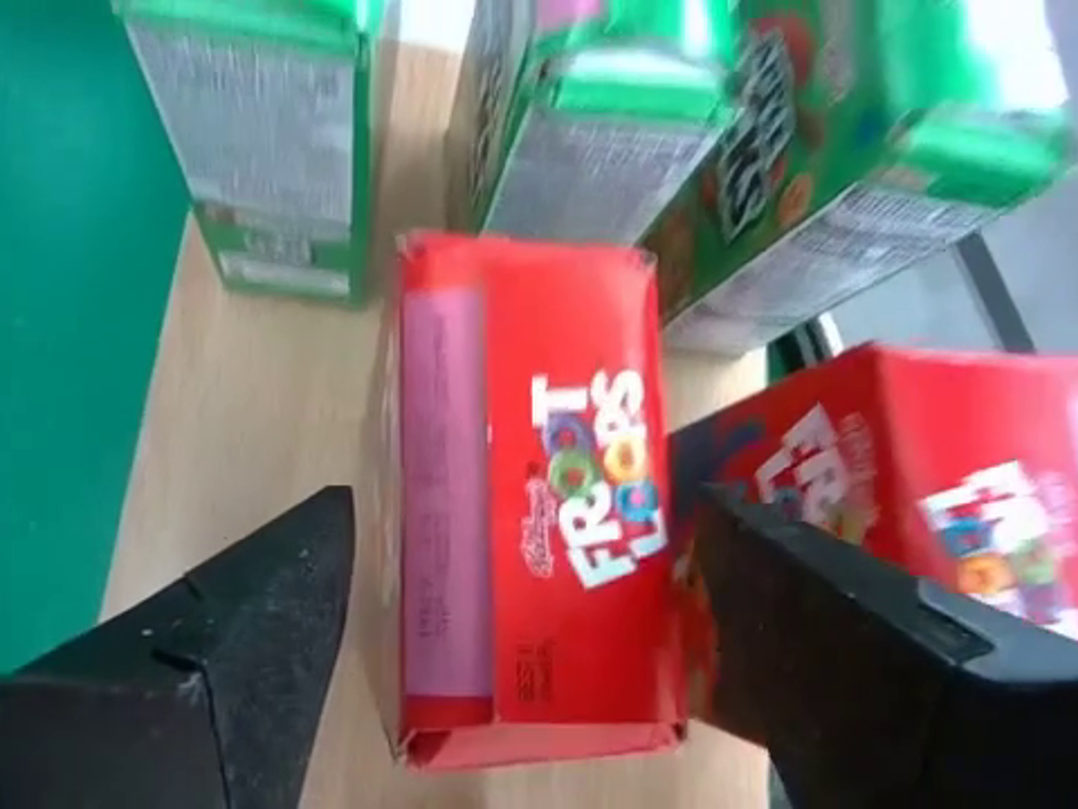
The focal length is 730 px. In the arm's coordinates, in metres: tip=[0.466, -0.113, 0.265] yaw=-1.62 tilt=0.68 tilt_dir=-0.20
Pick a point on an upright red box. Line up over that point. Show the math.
Upright red box: at (533, 517)
Where the gripper would land: (542, 523)
Gap right in the picture ~ -0.004 m
Gap up in the picture ~ -0.001 m
Picture right, in the arm's axes = (cos(yaw), sin(yaw)) = (cos(-1.62), sin(-1.62)) = (-0.049, -0.999)
Picture up, in the arm's axes = (-sin(yaw), cos(yaw)) = (0.999, -0.049)
Move = gap right * picture right + gap up * picture up = -0.004 * (-0.049, -0.999) + (-0.001) * (0.999, -0.049) = (-0.001, 0.004) m
New position = tip + move = (0.466, -0.113) + (-0.001, 0.004) = (0.465, -0.109) m
Length of the move = sqrt((-0.001)**2 + 0.004**2) = 0.004 m
Lined up to begin with (within 0.02 m)? 0.004 < 0.02, so yes
